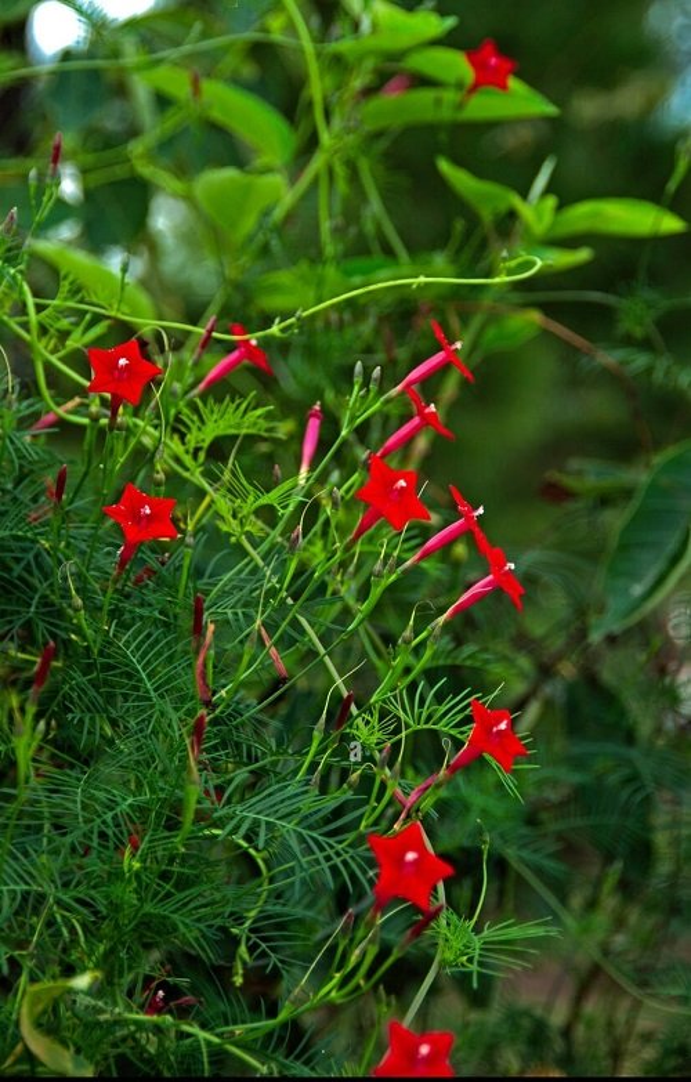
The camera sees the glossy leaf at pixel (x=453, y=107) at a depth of 0.76 meters.
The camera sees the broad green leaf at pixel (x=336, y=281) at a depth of 0.73 meters.
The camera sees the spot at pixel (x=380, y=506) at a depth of 0.50 meters.
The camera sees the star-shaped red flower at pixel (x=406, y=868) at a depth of 0.45 meters.
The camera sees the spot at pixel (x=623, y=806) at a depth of 0.78 meters.
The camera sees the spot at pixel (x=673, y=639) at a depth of 0.86 meters.
